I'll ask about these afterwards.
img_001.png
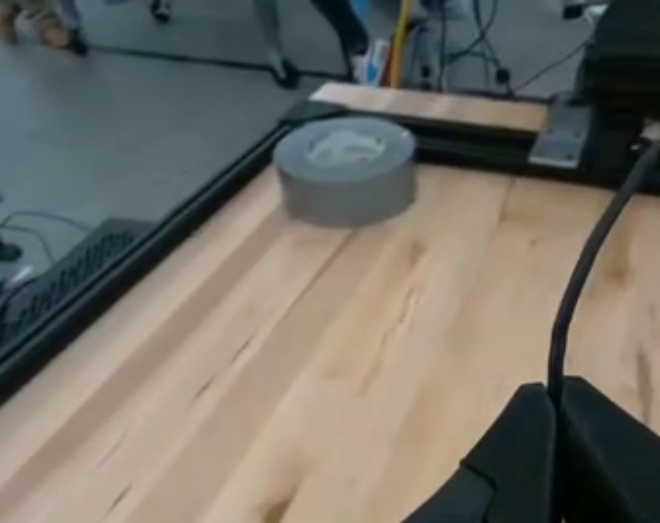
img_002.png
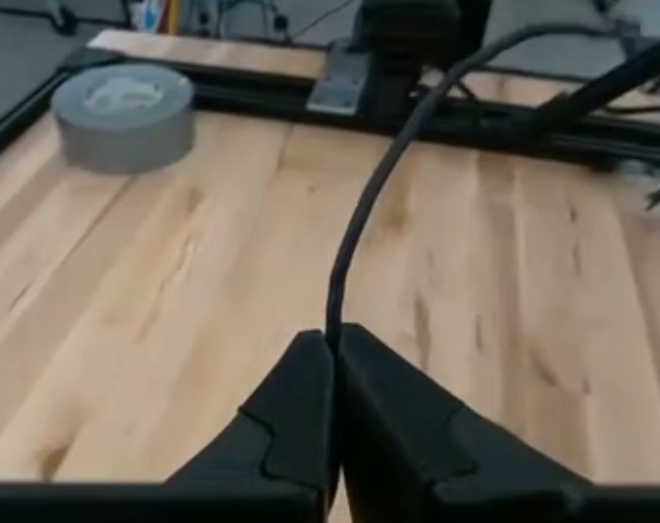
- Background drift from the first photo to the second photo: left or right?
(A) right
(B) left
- (B)
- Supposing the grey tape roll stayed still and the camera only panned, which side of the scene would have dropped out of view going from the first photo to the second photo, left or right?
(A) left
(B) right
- (A)
